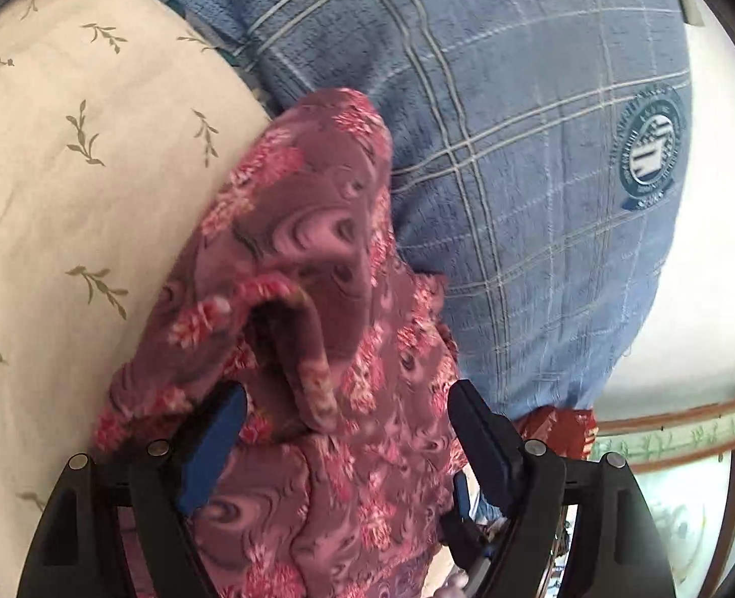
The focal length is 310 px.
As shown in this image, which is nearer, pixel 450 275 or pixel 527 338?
pixel 450 275

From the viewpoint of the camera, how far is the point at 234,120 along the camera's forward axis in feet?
0.358

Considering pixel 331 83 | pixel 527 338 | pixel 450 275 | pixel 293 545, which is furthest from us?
pixel 527 338

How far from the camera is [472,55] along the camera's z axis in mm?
138

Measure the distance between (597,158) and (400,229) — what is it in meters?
0.193

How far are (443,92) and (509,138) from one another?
60 millimetres

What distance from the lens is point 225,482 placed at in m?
0.089

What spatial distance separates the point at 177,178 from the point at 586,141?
275 mm

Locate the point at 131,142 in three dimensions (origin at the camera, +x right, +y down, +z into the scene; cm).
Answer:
(-7.6, -5.2, 7.0)

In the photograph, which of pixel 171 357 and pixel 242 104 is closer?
pixel 171 357

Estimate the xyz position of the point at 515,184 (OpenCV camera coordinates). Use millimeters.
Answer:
(117, -89, 213)

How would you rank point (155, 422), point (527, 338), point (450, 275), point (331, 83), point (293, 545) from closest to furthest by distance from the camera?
1. point (155, 422)
2. point (293, 545)
3. point (331, 83)
4. point (450, 275)
5. point (527, 338)

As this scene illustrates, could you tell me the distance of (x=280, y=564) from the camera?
0.095m

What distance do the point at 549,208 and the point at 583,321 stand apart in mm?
258

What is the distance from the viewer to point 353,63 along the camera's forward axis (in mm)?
142

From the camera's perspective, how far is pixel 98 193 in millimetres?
63

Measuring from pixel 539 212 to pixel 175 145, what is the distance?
270mm

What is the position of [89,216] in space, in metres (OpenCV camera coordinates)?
(-0.080, -0.025, 0.061)

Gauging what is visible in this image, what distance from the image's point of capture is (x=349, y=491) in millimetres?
144

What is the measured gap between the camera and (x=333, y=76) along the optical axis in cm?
14.8

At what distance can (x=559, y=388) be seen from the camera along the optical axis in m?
0.573

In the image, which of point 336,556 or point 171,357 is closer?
point 171,357

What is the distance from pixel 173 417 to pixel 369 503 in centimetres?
14.2
